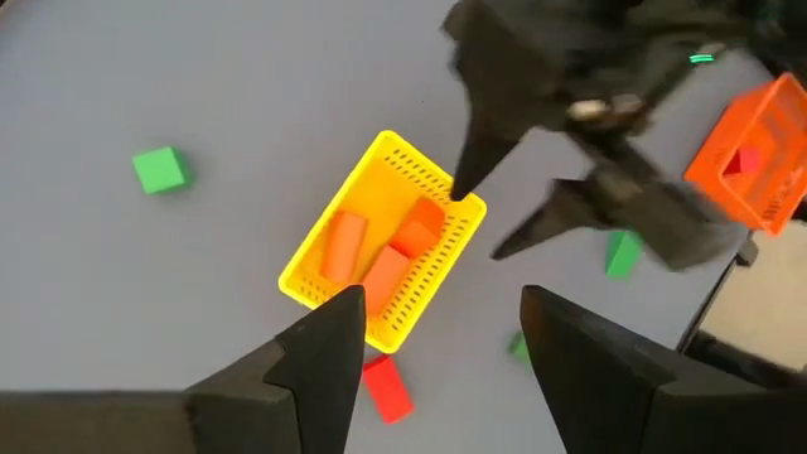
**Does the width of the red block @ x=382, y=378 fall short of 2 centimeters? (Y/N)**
N.

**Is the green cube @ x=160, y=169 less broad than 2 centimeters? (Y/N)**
N.

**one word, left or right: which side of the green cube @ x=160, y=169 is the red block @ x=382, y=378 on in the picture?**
right

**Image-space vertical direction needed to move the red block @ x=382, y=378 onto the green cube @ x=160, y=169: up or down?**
up

